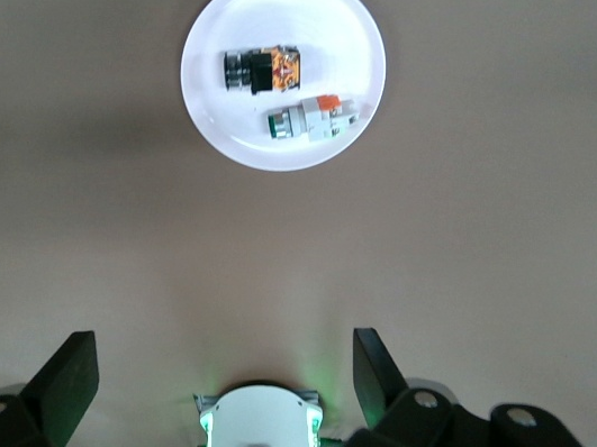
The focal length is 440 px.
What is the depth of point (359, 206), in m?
0.483
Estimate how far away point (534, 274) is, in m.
0.534
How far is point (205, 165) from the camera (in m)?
0.459
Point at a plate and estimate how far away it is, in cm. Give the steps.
Position in the image: (294, 8)
Edges: (181, 70), (385, 70)
Span in pixels = 385 − 181 = 204 px
Real span ≈ 18.6 cm
Depth = focal length × real span ÷ span in pixels = 440 × 18.6 ÷ 204 = 40.1 cm
